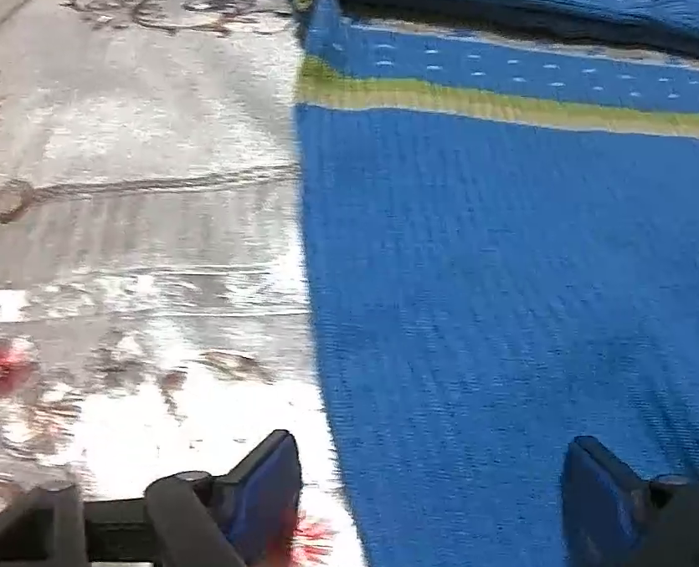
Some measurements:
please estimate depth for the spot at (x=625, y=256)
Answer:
It's roughly 20.7cm from the lens.
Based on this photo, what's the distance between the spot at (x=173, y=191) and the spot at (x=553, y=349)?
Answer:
approx 14.3cm
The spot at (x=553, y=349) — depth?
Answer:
The camera is 17.6cm from the spot at (x=553, y=349).
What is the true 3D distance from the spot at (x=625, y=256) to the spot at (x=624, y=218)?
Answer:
Approximately 2.2cm.
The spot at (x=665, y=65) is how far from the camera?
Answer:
The spot at (x=665, y=65) sits about 30.0cm away.
